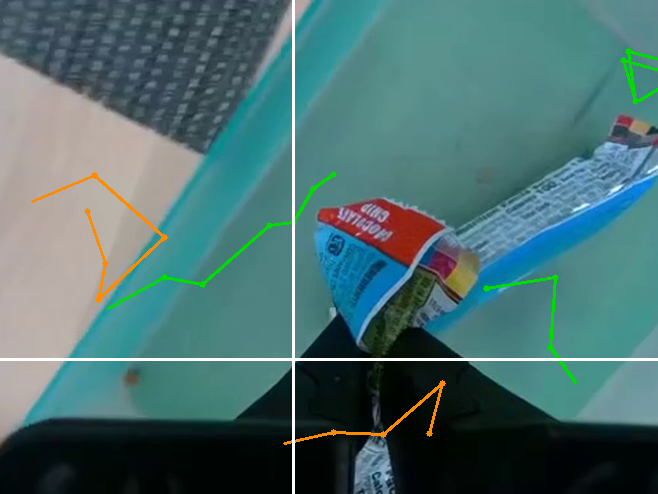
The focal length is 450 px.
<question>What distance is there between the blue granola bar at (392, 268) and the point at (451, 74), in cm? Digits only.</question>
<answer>11.8</answer>
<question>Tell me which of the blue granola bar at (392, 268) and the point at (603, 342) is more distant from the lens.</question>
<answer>point at (603, 342)</answer>
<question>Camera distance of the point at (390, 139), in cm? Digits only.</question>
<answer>17.7</answer>
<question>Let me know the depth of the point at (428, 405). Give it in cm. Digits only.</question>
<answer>6.2</answer>
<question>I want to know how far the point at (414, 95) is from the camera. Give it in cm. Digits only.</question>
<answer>17.5</answer>
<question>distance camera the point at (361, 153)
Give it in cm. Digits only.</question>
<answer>17.7</answer>
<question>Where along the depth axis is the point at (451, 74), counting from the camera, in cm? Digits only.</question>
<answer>17.5</answer>
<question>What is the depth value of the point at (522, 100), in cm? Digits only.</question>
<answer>17.8</answer>
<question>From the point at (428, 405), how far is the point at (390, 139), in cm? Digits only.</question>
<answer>13.2</answer>
